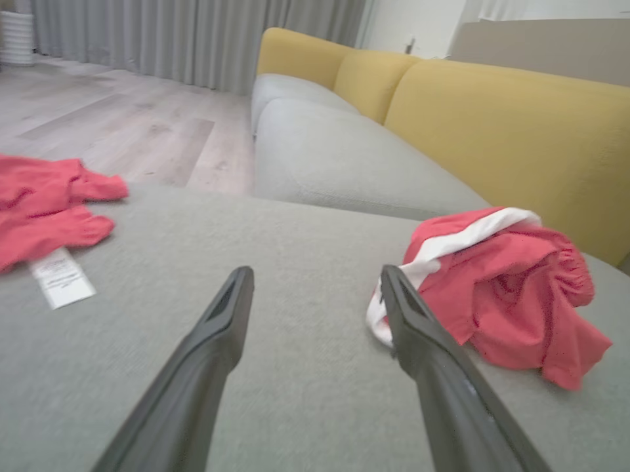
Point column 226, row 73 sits 337.3 centimeters from the camera.
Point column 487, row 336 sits 24.4 centimeters from the camera.
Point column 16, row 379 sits 16.3 centimeters from the camera.
